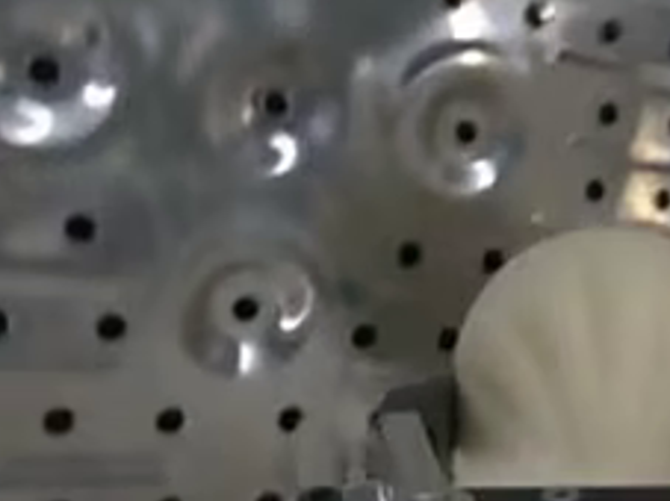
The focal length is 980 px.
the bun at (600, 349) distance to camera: 0.222 m.
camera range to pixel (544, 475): 0.215 m.
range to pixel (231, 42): 0.243 m.
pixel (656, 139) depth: 0.278 m.
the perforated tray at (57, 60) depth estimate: 0.235 m.
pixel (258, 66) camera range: 0.246 m.
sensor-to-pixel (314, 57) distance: 0.249 m.
